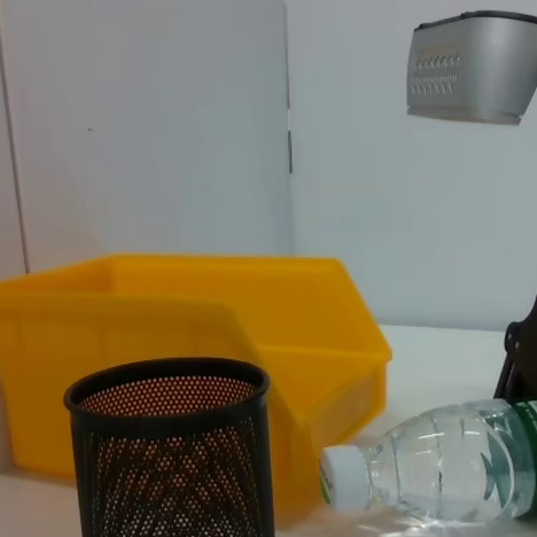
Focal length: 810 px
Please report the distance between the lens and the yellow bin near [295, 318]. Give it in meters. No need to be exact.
0.51 m.
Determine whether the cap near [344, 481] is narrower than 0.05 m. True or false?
True.
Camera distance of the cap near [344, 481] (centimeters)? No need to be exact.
38 cm.
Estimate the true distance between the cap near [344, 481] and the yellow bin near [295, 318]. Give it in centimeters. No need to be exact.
16 cm.
